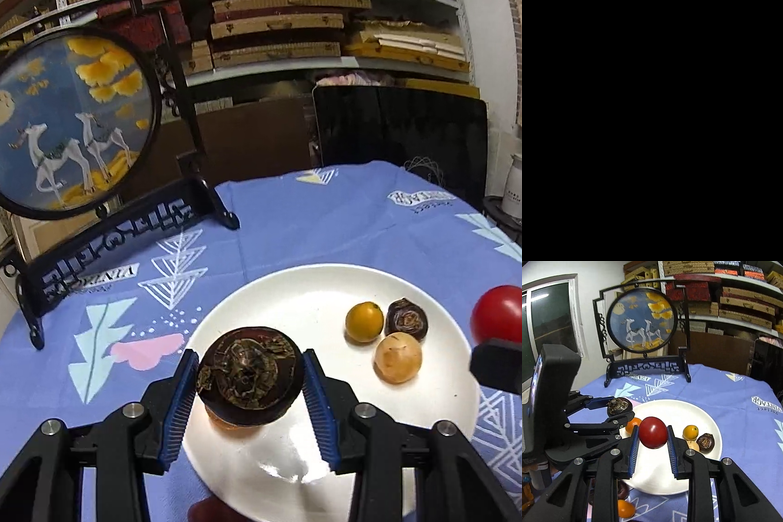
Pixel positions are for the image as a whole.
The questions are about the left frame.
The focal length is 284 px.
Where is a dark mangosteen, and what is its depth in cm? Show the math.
Position in the image: (251, 373)
Opposite edges: (197, 377), (304, 377)
Apparent span = 304 − 197 = 107 px
Actual span ≈ 4.0 cm
Distance = focal length × actual span / apparent span = 284 × 4.0 / 107 = 10.6 cm
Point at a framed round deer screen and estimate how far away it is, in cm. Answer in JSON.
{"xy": [66, 122], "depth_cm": 29.2}
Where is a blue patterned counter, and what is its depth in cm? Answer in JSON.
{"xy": [275, 215], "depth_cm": 48.0}
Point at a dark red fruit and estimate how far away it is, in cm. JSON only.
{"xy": [216, 519], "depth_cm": 13.5}
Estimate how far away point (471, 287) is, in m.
0.268
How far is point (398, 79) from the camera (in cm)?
92.1
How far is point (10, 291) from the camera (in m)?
1.058
